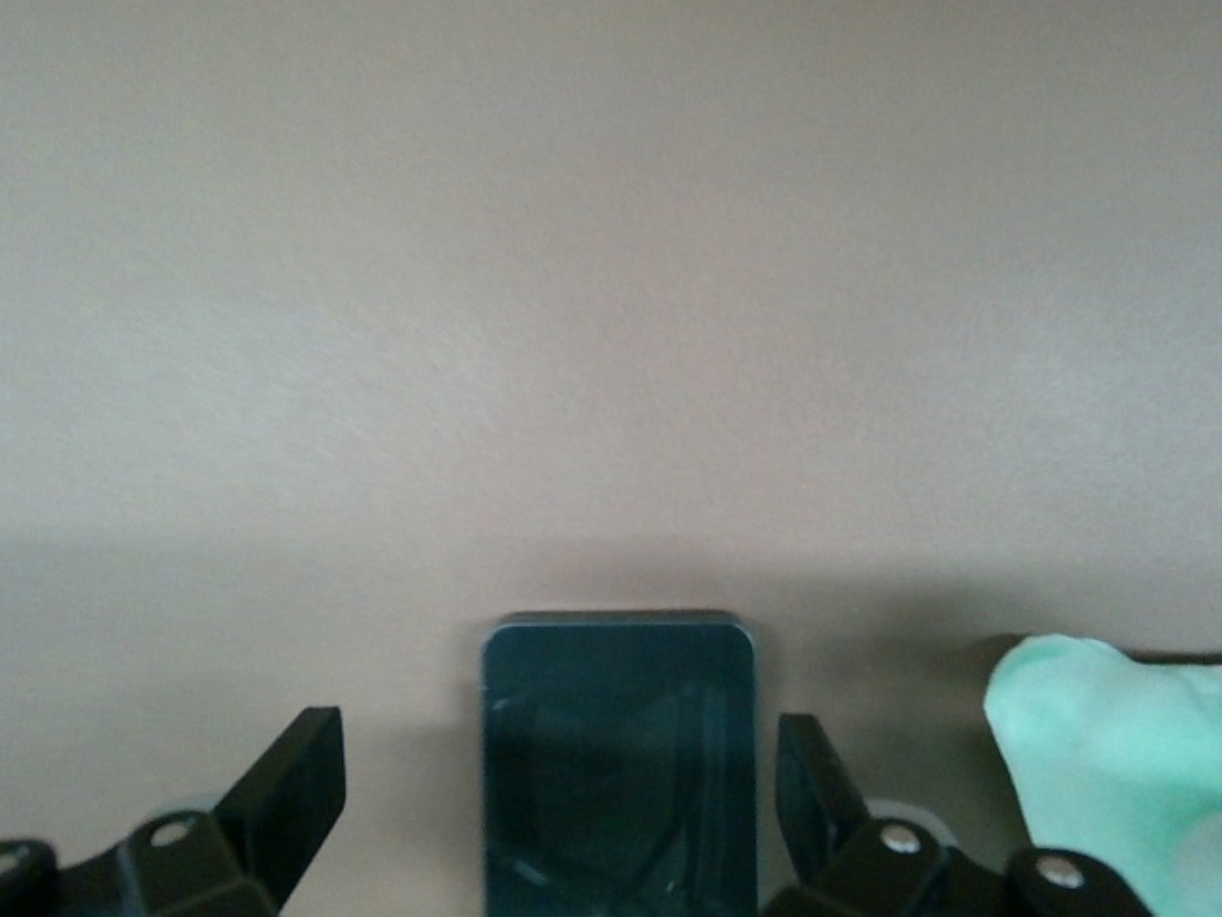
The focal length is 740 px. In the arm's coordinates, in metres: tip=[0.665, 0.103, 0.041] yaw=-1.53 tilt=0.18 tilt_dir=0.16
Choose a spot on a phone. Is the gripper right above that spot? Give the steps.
Phone: at (617, 715)
Spot straight below the gripper: (577, 693)
Error right in the picture ≈ 0.011 m
Error up in the picture ≈ -0.006 m
Picture right, in the arm's axes = (cos(yaw), sin(yaw)) = (cos(-1.53), sin(-1.53)) = (0.041, -0.999)
Picture up, in the arm's axes = (-sin(yaw), cos(yaw)) = (0.999, 0.041)
Move = error right × picture right + error up × picture up = 0.011 × (0.041, -0.999) + (-0.006) × (0.999, 0.041) = (-0.006, -0.011) m
Target = tip + move = (0.665, 0.103) + (-0.006, -0.011) = (0.659, 0.092) m
Length of the move = √((-0.006)² + (-0.011)²) = 0.013 m
Lined up (within 0.02 m)? 0.013 < 0.02, so yes
